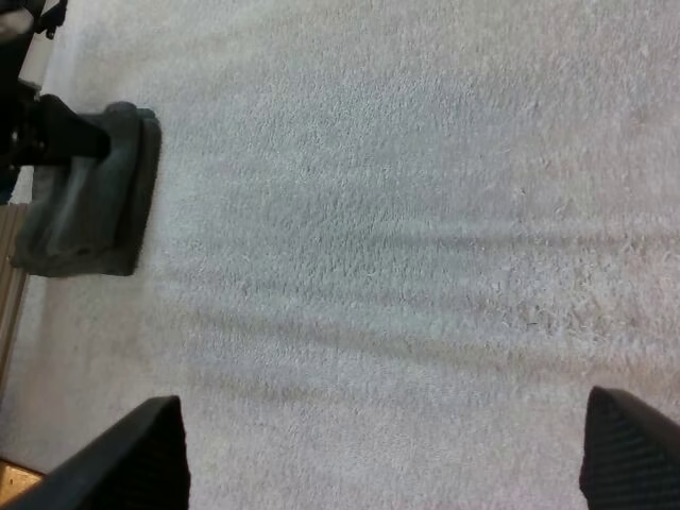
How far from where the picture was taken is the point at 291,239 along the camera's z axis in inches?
18.59

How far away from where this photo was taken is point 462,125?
41.0 cm

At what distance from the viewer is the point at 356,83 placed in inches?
18.53

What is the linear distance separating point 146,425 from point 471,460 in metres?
0.29

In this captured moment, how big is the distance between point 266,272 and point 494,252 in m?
0.18

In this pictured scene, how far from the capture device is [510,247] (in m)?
0.37

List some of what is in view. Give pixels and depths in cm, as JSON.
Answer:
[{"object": "towel", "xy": [90, 206], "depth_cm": 55.8}]

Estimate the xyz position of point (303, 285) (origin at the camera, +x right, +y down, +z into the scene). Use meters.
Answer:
(-0.031, 0.014, 0.456)

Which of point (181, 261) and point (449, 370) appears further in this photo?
point (181, 261)

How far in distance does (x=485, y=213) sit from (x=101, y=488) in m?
0.33

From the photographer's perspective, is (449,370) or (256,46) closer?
(449,370)

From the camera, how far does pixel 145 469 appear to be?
9.0 centimetres

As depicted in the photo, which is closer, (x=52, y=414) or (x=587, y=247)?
(x=587, y=247)

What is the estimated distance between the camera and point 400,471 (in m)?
0.38

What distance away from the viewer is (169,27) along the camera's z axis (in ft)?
2.06

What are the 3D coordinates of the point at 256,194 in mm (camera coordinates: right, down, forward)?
(-71, -55, 505)

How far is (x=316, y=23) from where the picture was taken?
51.0cm

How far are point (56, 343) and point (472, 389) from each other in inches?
16.65
